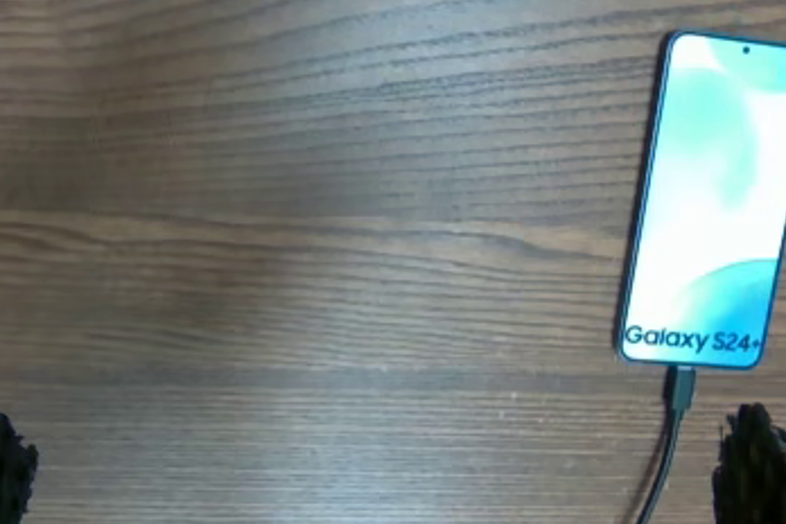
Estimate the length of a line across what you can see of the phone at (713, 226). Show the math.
Physical size ≈ 15.5 cm
Edge pixels: (690, 365), (745, 40)
Size in pixels = sqrt((745 - 690)^2 + (365 - 40)^2) = 330 px
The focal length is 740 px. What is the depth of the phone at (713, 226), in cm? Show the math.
Distance from the camera = focal length * physical size / size in pixels = 740 * 15.5 / 330 = 34.8 cm
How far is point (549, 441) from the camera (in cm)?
36.3
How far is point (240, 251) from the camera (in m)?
0.331
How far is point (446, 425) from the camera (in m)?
0.355
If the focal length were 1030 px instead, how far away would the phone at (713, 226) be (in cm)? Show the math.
Distance from the camera = focal length * physical size / size in pixels = 1030 * 15.5 / 330 = 48.4 cm
